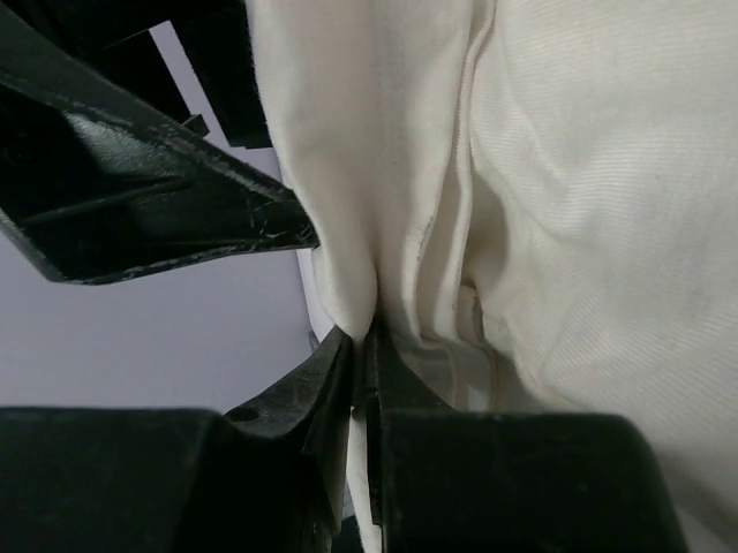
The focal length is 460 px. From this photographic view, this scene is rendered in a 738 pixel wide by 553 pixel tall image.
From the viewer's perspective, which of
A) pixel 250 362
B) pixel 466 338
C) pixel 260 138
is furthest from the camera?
pixel 250 362

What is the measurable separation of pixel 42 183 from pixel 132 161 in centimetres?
3.0

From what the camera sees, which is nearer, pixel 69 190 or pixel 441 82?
pixel 441 82

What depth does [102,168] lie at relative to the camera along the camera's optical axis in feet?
0.400

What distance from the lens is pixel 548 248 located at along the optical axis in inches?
3.60

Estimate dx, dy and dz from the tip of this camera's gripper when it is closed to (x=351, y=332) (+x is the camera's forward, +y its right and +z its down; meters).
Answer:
(-0.022, -0.002, -0.002)

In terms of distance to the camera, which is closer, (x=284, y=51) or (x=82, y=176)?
(x=284, y=51)

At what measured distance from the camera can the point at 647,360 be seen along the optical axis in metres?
0.072

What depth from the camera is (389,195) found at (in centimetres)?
12.2

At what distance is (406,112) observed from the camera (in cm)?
11.1

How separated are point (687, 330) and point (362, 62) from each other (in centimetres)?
8.8

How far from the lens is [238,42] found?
160 millimetres

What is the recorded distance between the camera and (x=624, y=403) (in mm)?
76

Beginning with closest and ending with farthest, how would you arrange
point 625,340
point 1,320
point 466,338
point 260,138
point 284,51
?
1. point 625,340
2. point 284,51
3. point 466,338
4. point 260,138
5. point 1,320

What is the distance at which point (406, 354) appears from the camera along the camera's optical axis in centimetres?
13.2

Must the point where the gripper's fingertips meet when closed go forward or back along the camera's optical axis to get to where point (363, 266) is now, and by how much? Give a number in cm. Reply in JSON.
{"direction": "back", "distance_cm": 2.6}

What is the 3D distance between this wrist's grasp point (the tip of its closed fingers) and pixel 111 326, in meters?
0.484

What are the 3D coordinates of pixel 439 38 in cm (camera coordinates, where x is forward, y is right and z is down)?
(9.9, 1.3, -5.2)

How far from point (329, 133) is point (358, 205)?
0.020 metres

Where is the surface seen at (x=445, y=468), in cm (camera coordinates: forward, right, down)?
(3.2, 0.5, 1.4)

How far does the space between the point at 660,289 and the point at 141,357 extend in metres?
0.589

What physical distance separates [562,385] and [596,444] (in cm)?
6.3

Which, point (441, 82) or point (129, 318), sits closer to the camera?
point (441, 82)

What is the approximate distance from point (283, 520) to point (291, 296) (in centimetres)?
53.3

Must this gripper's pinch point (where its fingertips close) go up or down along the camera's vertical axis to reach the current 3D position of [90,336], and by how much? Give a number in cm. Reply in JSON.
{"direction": "down", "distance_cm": 5.4}

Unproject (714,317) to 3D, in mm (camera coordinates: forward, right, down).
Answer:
(62, 47, 6)

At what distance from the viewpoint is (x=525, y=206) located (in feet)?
0.305
